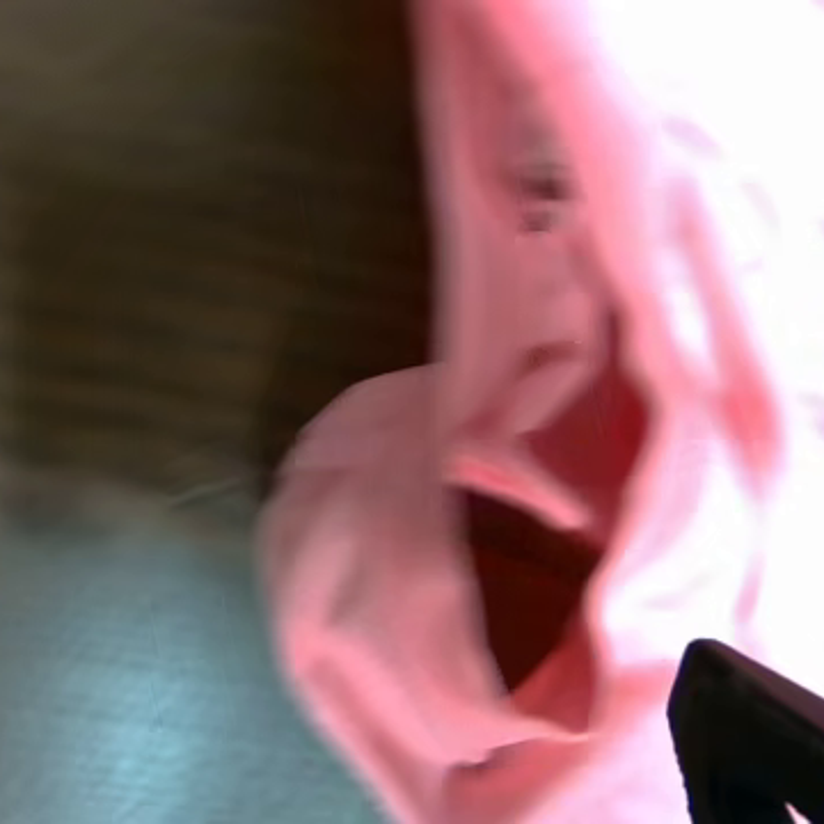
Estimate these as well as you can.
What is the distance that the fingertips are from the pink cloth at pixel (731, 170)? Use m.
About 0.164 m
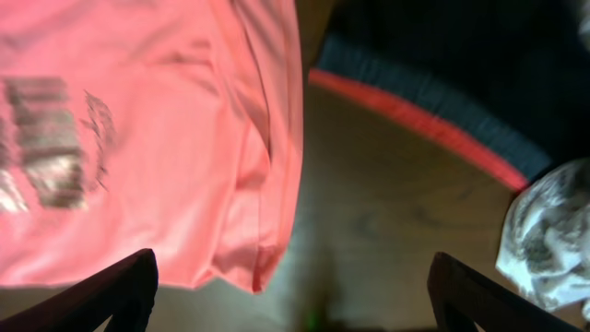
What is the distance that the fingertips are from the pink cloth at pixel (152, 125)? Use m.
About 0.294 m
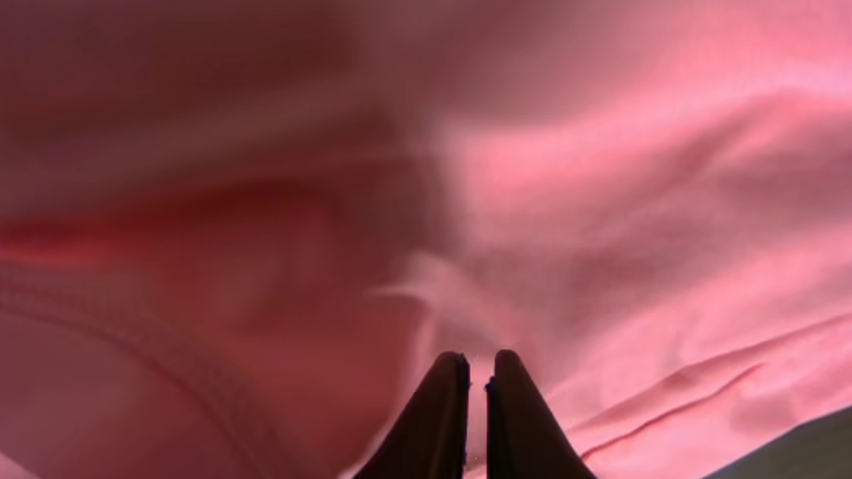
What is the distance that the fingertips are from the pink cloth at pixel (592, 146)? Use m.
About 0.050 m
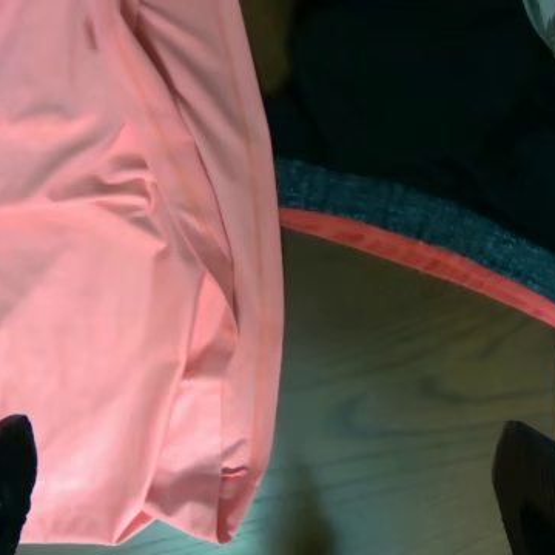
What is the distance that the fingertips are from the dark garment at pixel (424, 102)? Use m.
About 0.308 m
